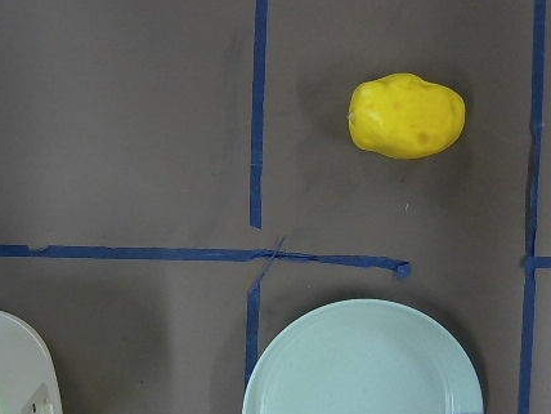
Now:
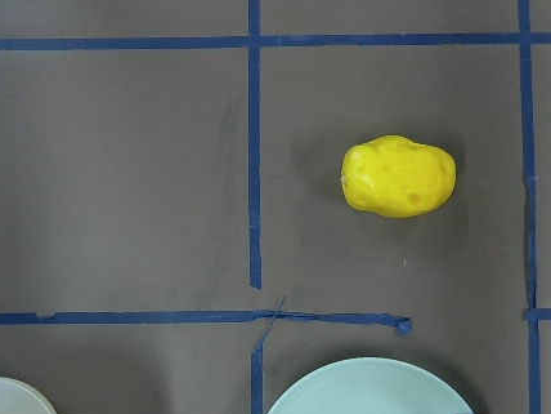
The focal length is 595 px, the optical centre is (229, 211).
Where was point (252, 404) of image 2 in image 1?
[248, 343]
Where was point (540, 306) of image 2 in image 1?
[538, 254]
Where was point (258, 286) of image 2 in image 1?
[257, 225]
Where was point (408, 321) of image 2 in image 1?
[407, 265]
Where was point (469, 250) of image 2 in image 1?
[471, 196]
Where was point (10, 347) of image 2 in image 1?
[0, 279]
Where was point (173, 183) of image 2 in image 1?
[173, 116]
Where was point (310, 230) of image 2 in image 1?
[313, 169]
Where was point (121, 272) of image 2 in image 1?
[117, 206]
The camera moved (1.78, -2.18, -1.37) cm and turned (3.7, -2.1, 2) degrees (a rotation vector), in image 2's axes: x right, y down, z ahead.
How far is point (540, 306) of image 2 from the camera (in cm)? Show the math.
Match in image 1: (538, 254)
Lens distortion: small
With the camera's turn undone = (538, 254) rotated by (-3.7, 2.1, -2) degrees = (570, 283)
Parallax in x = 570 − 540 = 30 px
Pixels from centre = 570 − 229 = 341 px
Depth = (focal length × move right − pixels from centre × move ahead) / parallax = (595 × 1.78 − 341 × (-1.37)) / 30 = (1059.1 − (-467.17)) / 30 = 1526.27 / 30 = 50.9 cm
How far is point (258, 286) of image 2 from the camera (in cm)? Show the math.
Match in image 1: (257, 225)
Lens distortion: small
With the camera's turn undone = (257, 225) rotated by (-3.7, 2.1, -2) degrees = (280, 262)
Parallax in y = 262 − 286 = -24 px
Pixels from centre = 262 − 211 = 51 px
Depth = (focal length × move down − pixels from centre × move ahead) / parallax = (595 × (-2.18) − 51 × (-1.37)) / (-24) = (-1297.1 − (-69.87)) / (-24) = -1227.23 / (-24) = 51.1 cm
